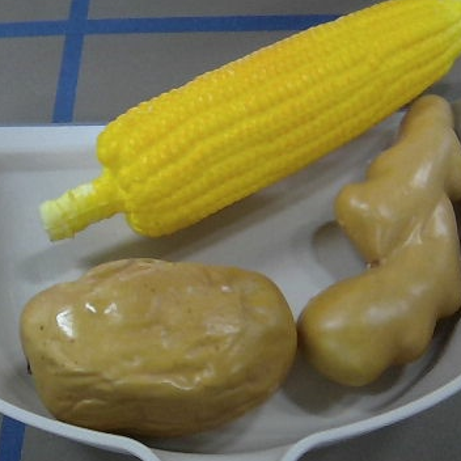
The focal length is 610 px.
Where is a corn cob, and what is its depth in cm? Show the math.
Location: (224, 135)
Endpoints: (241, 59), (296, 170)
Size in the image = sqrt((296 - 241)^2 + (170 - 59)^2) = 124 px
True size: about 4.7 cm
Distance = focal length * true size / size in the image = 610 * 4.7 / 124 = 23.1 cm
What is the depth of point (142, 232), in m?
0.237
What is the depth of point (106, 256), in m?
0.255
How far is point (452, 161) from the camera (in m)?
0.226
